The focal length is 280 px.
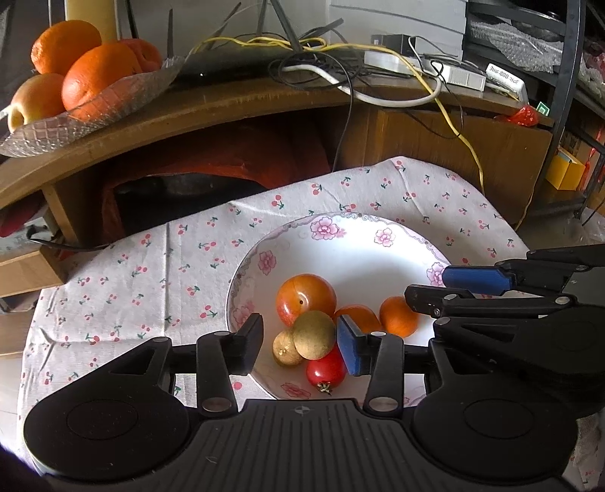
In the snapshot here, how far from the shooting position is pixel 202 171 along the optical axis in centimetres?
31.7

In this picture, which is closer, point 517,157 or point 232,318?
point 232,318

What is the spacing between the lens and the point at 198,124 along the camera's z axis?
23.3cm

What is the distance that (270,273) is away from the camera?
238 mm

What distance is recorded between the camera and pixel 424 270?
231 millimetres

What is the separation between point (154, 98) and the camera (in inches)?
10.21

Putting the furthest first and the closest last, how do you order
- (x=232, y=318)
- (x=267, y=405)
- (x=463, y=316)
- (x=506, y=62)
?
1. (x=506, y=62)
2. (x=232, y=318)
3. (x=463, y=316)
4. (x=267, y=405)

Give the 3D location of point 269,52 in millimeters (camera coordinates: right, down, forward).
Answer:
(-47, -298, 336)

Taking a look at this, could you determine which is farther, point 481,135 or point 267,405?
point 481,135

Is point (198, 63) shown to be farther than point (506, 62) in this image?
No

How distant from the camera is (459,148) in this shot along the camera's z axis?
346 mm

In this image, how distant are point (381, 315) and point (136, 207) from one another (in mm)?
326

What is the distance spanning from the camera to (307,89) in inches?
9.89

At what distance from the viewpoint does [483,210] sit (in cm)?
30.7

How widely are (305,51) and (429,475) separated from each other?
456mm

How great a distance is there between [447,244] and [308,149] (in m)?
0.28

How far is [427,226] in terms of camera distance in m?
0.30

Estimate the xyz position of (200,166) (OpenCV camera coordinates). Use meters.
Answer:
(-0.124, -0.110, 0.320)

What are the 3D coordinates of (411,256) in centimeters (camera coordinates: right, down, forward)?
(9.8, 0.1, 24.2)

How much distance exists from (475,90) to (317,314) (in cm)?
50.9

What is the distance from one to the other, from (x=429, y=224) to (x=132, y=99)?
0.34 meters

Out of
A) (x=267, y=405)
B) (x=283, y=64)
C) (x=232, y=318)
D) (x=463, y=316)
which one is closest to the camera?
(x=267, y=405)

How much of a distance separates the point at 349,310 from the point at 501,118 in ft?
1.42
